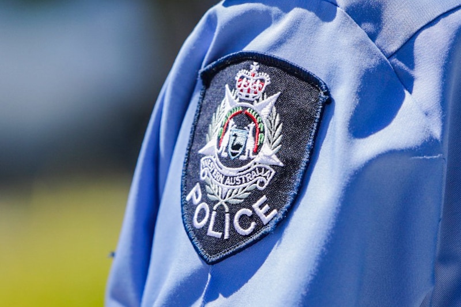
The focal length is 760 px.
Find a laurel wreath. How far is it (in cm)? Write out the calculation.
Position in the image: (272, 143)
Edge pixels: (216, 205), (265, 93)
Span in pixels = sqrt((265 - 216)^2 + (205 - 93)^2) = 122 px
Physical span ≈ 5.8 cm
Depth = focal length * physical span / span in pixels = 760 * 5.8 / 122 = 36.1 cm
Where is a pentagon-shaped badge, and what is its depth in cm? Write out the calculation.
Position in the image: (247, 150)
Edge pixels: (209, 262), (278, 59)
Span in pixels = sqrt((278 - 209)^2 + (262 - 59)^2) = 214 px
Physical span ≈ 10.2 cm
Depth = focal length * physical span / span in pixels = 760 * 10.2 / 214 = 36.2 cm
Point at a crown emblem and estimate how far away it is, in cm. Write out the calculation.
Position in the image: (251, 83)
Edge pixels: (242, 98), (259, 65)
Span in pixels = sqrt((259 - 242)^2 + (98 - 65)^2) = 37 px
Physical span ≈ 1.8 cm
Depth = focal length * physical span / span in pixels = 760 * 1.8 / 37 = 37.0 cm
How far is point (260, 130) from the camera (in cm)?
35.9
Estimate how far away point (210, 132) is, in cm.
38.3
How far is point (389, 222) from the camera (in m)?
0.333
